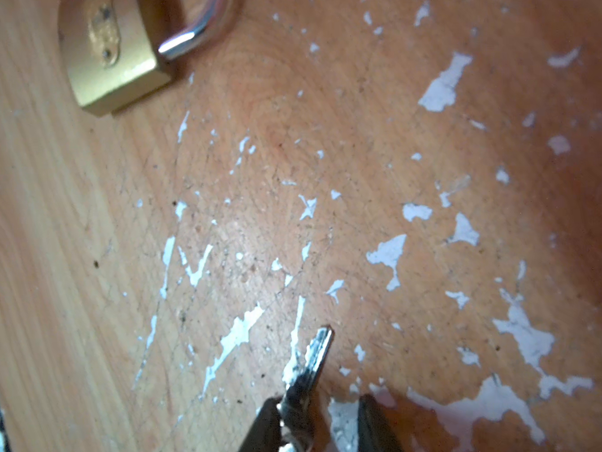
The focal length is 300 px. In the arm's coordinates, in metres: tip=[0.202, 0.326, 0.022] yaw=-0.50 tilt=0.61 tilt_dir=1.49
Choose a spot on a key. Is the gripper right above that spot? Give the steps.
Key: at (309, 366)
Spot straight below the gripper: (322, 400)
Gap right in the image ~ -0.004 m
Gap up in the image ~ 0.010 m
Image right, in the arm's axes = (cos(yaw), sin(yaw)) = (cos(-0.50), sin(-0.50)) = (0.878, -0.479)
Image up, in the arm's axes = (-sin(yaw), cos(yaw)) = (0.479, 0.878)
Move = gap right * image right + gap up * image up = -0.004 * (0.878, -0.479) + 0.010 * (0.479, 0.878) = (0.001, 0.011) m
Goal = tip + move = (0.202, 0.326) + (0.001, 0.011) = (0.203, 0.337) m
Length of the move = sqrt(0.001**2 + 0.011**2) = 0.011 m
Lined up (within 0.02 m)? 0.011 < 0.02, so yes
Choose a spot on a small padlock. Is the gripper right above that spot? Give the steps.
Small padlock: at (108, 58)
Spot straight below the gripper: (322, 400)
Gap right in the image ~ -0.080 m
Gap up in the image ~ 0.117 m
Image right, in the arm's axes = (cos(yaw), sin(yaw)) = (cos(-0.50), sin(-0.50)) = (0.878, -0.479)
Image up, in the arm's axes = (-sin(yaw), cos(yaw)) = (0.479, 0.878)
Move = gap right * image right + gap up * image up = -0.080 * (0.878, -0.479) + 0.117 * (0.479, 0.878) = (-0.014, 0.141) m
Goal = tip + move = (0.202, 0.326) + (-0.014, 0.141) = (0.188, 0.467) m
Length of the move = sqrt((-0.014)**2 + 0.141**2) = 0.142 m
Lined up (within 0.02 m)? 0.142 >= 0.02, so no
